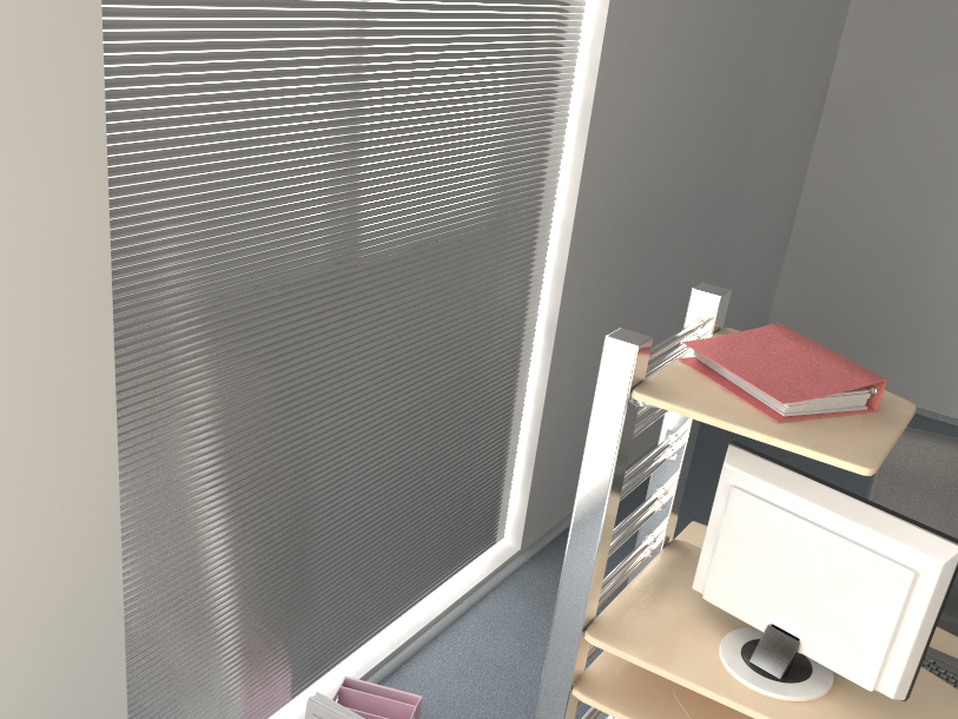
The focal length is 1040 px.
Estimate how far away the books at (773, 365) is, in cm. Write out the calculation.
Endpoints: (685, 341), (885, 383)
Physical size: about 41.9 cm
Size in the image = sqrt((885 - 685)^2 + (383 - 341)^2) = 204 px
Distance from the camera = focal length * physical size / size in the image = 1040 * 41.9 / 204 = 213.6 cm
